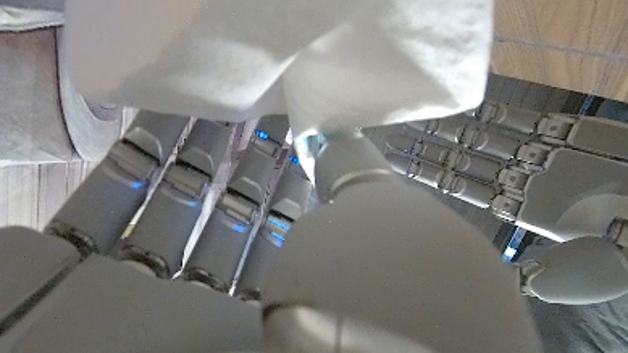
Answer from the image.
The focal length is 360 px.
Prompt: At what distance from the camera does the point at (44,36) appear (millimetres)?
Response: The camera is 417 millimetres from the point at (44,36).

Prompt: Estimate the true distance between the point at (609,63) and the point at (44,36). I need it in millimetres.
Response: Just about 706 millimetres.

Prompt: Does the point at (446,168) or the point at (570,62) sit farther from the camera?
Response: The point at (570,62) is more distant.

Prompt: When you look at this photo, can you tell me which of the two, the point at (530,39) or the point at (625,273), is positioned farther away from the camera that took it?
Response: It's the point at (530,39).

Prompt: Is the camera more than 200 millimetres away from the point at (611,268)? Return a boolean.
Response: true

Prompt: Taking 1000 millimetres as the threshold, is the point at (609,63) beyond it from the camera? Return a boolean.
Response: false

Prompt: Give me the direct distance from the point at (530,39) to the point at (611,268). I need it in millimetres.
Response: ~317 millimetres

